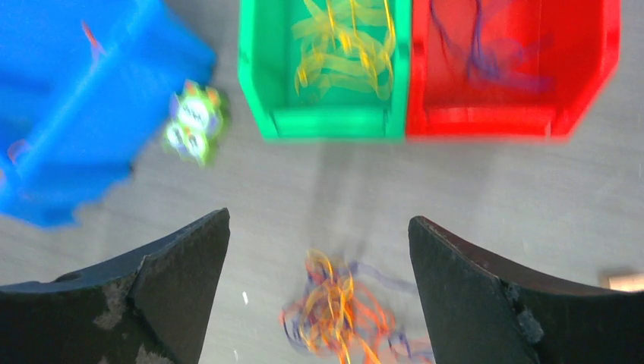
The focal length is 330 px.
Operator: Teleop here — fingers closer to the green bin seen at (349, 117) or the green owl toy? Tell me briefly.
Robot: the green bin
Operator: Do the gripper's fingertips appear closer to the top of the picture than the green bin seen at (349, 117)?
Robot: No.
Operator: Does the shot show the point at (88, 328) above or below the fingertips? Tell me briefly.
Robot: In the shot, the point at (88, 328) is below the fingertips.
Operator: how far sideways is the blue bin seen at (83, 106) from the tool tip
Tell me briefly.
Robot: 17.3 centimeters left, roughly.
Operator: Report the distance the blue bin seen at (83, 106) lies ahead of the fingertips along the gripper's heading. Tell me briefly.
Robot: 11.2 centimeters from the fingertips.
